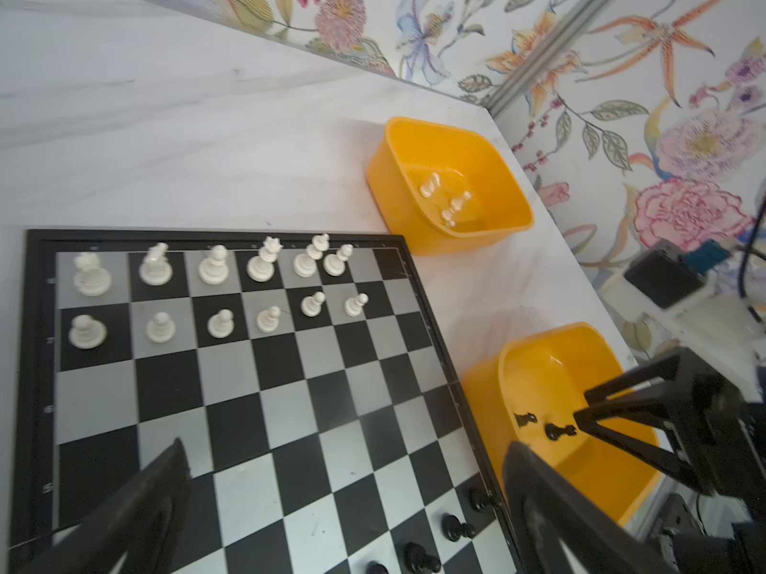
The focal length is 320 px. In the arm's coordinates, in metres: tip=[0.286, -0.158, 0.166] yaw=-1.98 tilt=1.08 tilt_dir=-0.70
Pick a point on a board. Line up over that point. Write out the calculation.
Board: pixel (319, 415)
Going straight down, the gripper lands at: (238, 477)
Error right in the picture ~ 0.051 m
Error up in the picture ~ 0.038 m
Picture right, in the arm's axes = (cos(yaw), sin(yaw)) = (cos(-1.98), sin(-1.98)) = (-0.398, -0.917)
Picture up, in the arm's axes = (-sin(yaw), cos(yaw)) = (0.917, -0.398)
Move = error right * picture right + error up * picture up = 0.051 * (-0.398, -0.917) + 0.038 * (0.917, -0.398) = (0.015, -0.062) m
Goal = tip + move = (0.286, -0.158) + (0.015, -0.062) = (0.301, -0.220) m
Distance to move = sqrt(0.015**2 + (-0.062)**2) = 0.064 m
Lined up already (within 0.02 m)? 0.064 >= 0.02, so no
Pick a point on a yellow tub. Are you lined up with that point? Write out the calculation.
Yellow tub: pixel (424, 148)
Going straight down, the gripper lands at: (238, 477)
Error right in the picture ~ 0.195 m
Error up in the picture ~ 0.382 m
Picture right, in the arm's axes = (cos(yaw), sin(yaw)) = (cos(-1.98), sin(-1.98)) = (-0.398, -0.917)
Picture up, in the arm's axes = (-sin(yaw), cos(yaw)) = (0.917, -0.398)
Move = error right * picture right + error up * picture up = 0.195 * (-0.398, -0.917) + 0.382 * (0.917, -0.398) = (0.273, -0.331) m
Goal = tip + move = (0.286, -0.158) + (0.273, -0.331) = (0.559, -0.489) m
Distance to move = sqrt(0.273**2 + (-0.331)**2) = 0.429 m
Lined up (within 0.02 m)? 0.429 >= 0.02, so no
